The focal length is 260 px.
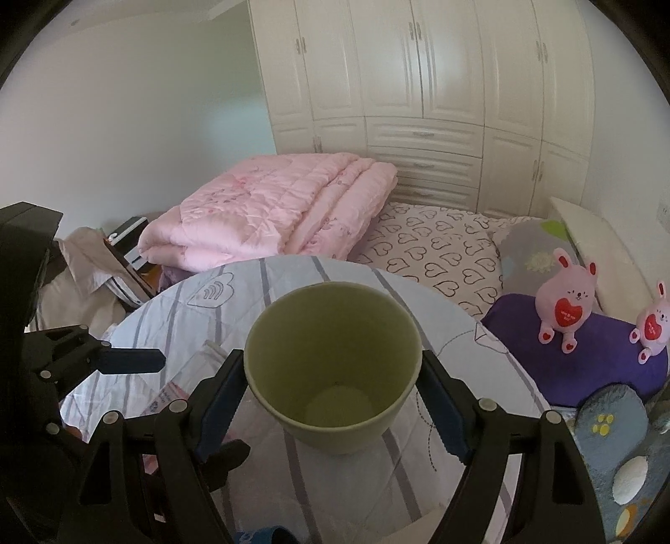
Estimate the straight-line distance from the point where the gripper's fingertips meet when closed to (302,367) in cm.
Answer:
3.2

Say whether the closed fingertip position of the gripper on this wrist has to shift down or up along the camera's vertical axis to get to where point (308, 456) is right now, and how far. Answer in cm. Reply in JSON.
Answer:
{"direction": "down", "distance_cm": 8.5}

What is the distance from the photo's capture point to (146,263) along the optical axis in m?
1.595

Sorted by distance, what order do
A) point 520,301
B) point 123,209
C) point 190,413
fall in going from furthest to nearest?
point 123,209
point 520,301
point 190,413

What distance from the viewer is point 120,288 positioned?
68.6cm

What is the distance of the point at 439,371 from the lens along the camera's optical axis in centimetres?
9.2

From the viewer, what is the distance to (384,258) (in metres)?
1.008

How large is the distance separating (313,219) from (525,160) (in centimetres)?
142.4

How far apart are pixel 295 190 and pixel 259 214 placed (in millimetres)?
196

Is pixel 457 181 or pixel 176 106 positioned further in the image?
pixel 176 106

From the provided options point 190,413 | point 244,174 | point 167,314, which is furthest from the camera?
point 244,174

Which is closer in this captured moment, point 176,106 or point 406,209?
point 406,209

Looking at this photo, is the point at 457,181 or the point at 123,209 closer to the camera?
the point at 457,181

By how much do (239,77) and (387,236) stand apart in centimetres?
284.9

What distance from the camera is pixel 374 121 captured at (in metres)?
1.459

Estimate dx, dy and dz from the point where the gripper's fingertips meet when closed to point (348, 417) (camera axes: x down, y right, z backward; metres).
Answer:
(0.051, 0.011, -0.028)

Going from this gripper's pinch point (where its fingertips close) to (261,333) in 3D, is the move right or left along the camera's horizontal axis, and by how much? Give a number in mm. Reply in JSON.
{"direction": "left", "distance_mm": 34}

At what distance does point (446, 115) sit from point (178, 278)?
5.770 ft

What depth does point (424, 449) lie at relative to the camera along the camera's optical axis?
0.147m

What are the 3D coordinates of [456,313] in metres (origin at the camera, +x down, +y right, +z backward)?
(0.026, 0.125, -0.235)

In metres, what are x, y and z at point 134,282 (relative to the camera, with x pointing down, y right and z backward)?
(-0.017, -0.760, -0.792)

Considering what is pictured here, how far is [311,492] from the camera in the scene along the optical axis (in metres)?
0.135

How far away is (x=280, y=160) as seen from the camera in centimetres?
132.1

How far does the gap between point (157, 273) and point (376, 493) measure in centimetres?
179.6

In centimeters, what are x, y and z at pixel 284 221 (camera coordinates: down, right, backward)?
(-21.3, -14.8, -80.8)

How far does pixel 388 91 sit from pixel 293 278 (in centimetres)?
162.6

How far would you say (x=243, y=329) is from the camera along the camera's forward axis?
0.830 feet
